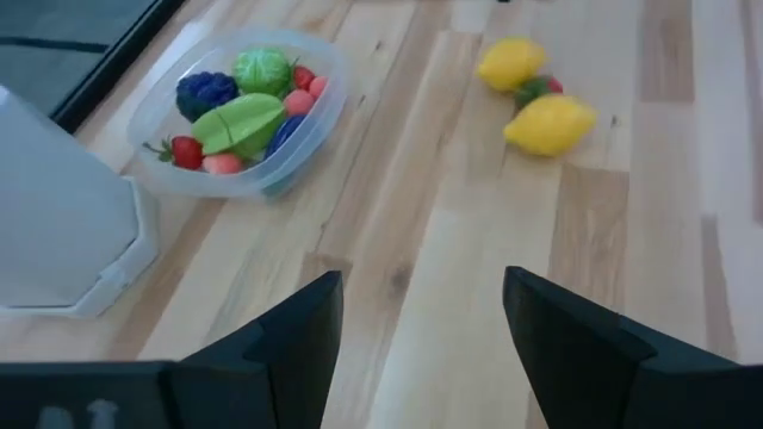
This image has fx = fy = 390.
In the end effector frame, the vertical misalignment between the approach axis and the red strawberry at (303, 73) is 6.0 cm up.
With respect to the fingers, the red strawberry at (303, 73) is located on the left.
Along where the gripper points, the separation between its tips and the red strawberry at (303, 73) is 27.2 cm.
